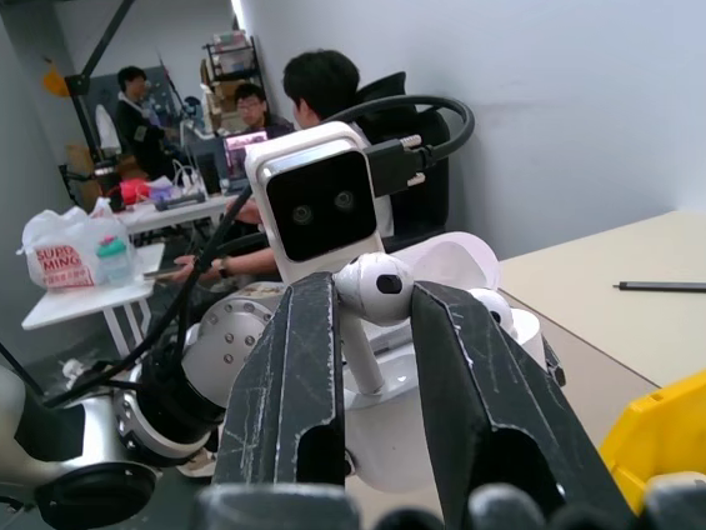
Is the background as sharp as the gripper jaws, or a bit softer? A bit softer.
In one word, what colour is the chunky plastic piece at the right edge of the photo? Yellow
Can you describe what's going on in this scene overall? Two dark, scratched gripper jaws reach forward and hold a small white ball-shaped object with black marks, in front of a white device with a black face and a cable. A silvery robot arm is on the left, and a pale table with a dark pen-like object is on the right. Behind them, three people are in a cluttered workspace with desks, shelves and a plastic bag.
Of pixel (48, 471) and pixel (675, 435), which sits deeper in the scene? Pixel (675, 435)
